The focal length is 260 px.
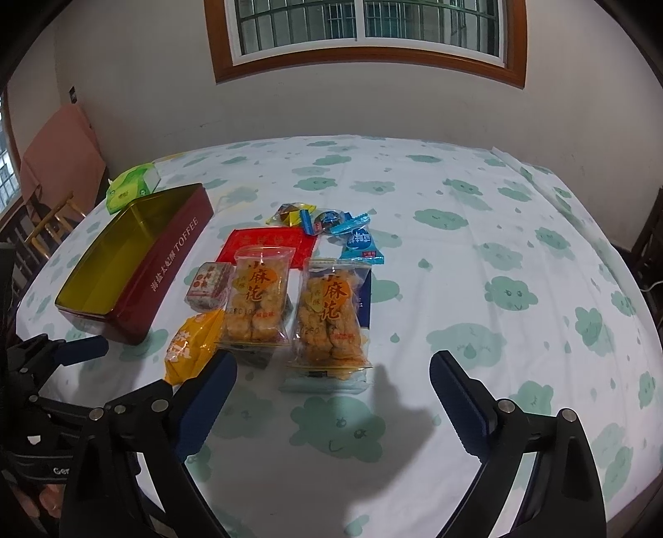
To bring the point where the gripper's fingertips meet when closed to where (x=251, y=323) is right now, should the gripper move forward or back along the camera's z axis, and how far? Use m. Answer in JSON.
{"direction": "forward", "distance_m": 0.033}

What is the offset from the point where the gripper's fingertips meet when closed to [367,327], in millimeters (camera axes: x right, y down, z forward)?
(25, -2, 58)

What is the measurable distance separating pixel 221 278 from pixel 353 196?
21.1 centimetres

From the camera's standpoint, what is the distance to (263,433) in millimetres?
149

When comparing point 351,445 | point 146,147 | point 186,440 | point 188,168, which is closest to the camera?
point 186,440

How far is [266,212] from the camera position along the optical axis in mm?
329

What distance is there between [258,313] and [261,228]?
0.485 ft

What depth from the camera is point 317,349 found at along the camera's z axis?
16.0 cm

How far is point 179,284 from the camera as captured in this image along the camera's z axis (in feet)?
0.82

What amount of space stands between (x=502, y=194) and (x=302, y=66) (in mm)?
1097

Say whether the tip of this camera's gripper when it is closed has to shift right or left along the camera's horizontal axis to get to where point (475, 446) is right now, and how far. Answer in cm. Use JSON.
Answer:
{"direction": "right", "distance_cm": 4.5}

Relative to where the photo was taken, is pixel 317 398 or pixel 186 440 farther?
pixel 317 398

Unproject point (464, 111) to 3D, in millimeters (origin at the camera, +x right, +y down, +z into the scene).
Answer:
(600, -772, 858)

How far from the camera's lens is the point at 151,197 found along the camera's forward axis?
32.8cm

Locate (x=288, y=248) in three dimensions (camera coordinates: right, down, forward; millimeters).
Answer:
(-38, -28, 221)

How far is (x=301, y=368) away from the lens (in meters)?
0.16

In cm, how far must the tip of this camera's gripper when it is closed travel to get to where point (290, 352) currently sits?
4.7

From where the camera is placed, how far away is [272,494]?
118 mm

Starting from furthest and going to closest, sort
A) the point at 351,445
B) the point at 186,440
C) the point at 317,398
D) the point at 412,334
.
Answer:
1. the point at 412,334
2. the point at 317,398
3. the point at 351,445
4. the point at 186,440

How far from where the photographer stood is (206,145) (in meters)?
1.27

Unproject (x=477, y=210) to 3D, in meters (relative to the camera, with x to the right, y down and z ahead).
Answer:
(0.202, -0.098, 0.307)

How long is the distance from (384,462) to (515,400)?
11.1 cm

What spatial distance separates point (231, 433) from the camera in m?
0.15

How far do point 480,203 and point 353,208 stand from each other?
0.631 feet

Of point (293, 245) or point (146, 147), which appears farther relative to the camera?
point (146, 147)

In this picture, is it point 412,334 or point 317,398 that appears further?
point 412,334

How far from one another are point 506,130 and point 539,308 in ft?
3.81
